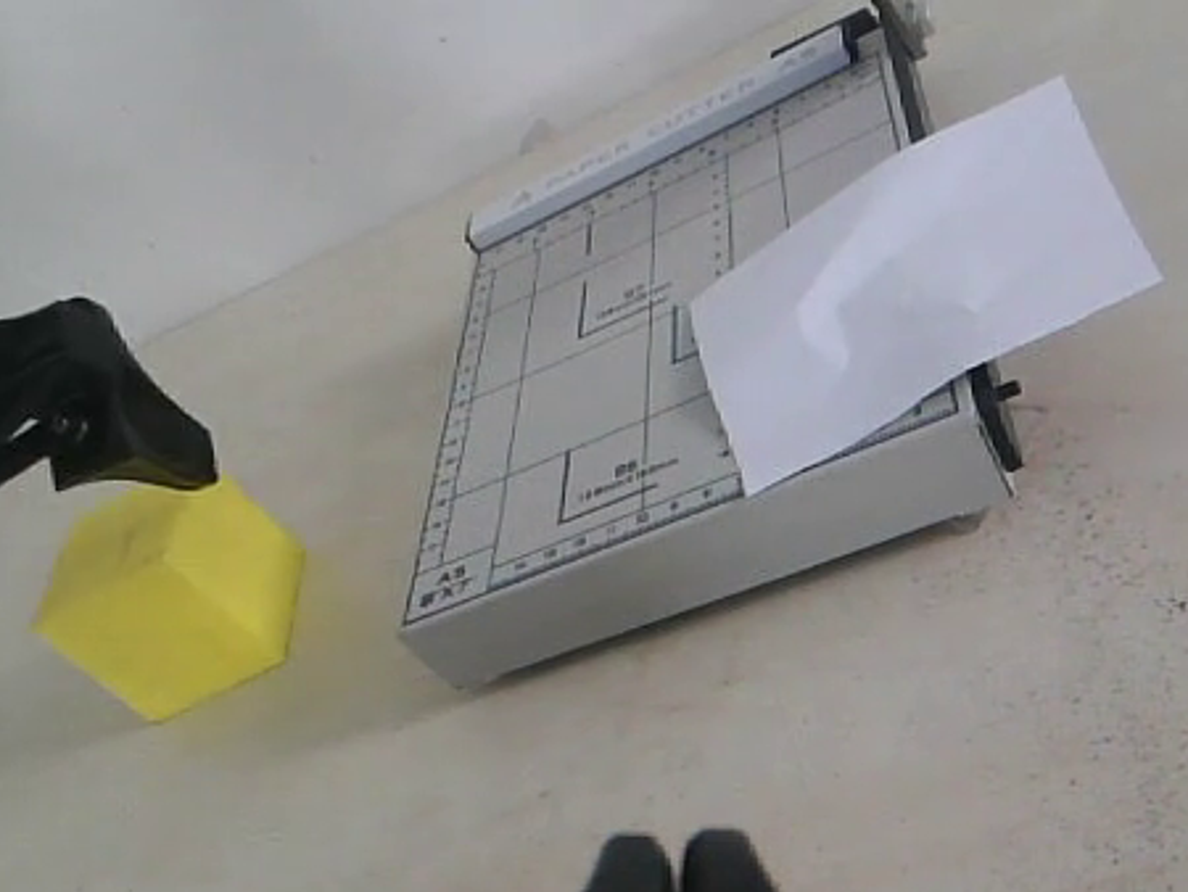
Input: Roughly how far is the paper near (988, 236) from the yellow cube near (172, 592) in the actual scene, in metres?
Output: Straight line: 0.289 metres.
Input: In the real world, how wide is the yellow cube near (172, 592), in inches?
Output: Looks like 3.5 inches.
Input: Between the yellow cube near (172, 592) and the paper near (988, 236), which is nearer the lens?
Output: The paper is the nearer one.
